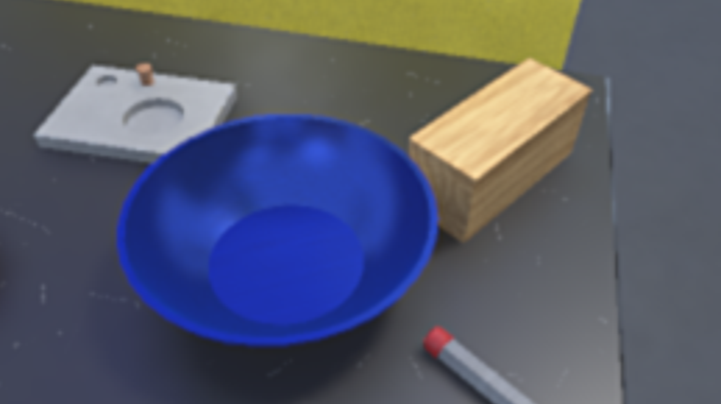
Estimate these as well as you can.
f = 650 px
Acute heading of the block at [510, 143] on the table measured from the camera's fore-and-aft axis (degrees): 45 deg
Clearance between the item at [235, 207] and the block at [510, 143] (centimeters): 0.4 cm
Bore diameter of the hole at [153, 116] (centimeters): 3.3 cm
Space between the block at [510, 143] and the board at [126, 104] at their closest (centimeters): 11.2 cm
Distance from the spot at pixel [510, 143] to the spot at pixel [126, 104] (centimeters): 21.6 cm
